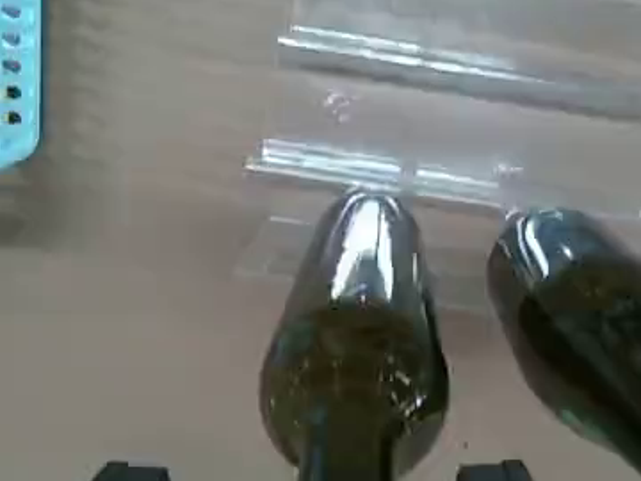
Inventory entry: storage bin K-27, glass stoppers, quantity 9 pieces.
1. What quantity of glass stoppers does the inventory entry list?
9 pieces
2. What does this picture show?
It shows two dark, shiny, rounded glass-like objects on a brownish surface, next to some clear plastic pieces.
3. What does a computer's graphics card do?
It processes and produces the images shown on the screen.
4. Are the camera and the point located at (625, 380) more than 20 inches apart? (yes/no)
No.
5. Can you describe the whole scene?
Two dark, glossy objects that look like glass bottles lie on a plain brownish surface. Clear plastic pieces with shiny edges are behind them, and part of a light blue object with a row of holes shows at the upper left. Two dark gripper tips are just visible along the bottom edge.
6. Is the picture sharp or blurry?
Somewhat blurry
